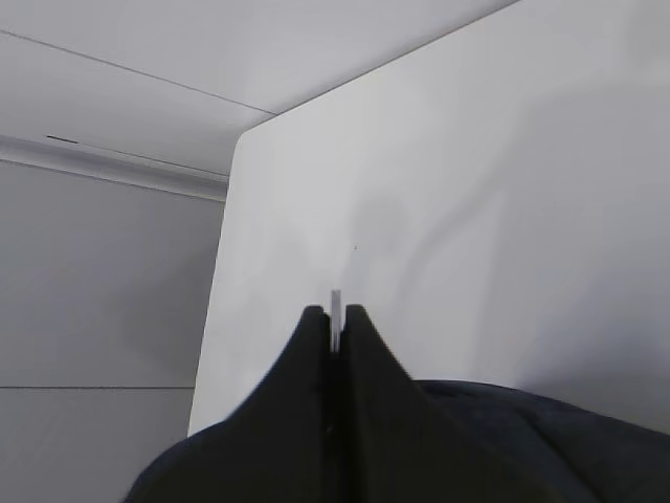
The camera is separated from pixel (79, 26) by 454 mm.
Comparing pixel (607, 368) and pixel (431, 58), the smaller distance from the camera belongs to pixel (607, 368).
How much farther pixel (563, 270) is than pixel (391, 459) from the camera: 183 mm.
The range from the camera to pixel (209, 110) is 624 mm.
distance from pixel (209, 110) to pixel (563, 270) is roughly 489 mm
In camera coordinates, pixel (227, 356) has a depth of 605 mm.
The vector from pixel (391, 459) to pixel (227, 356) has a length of 570 mm.
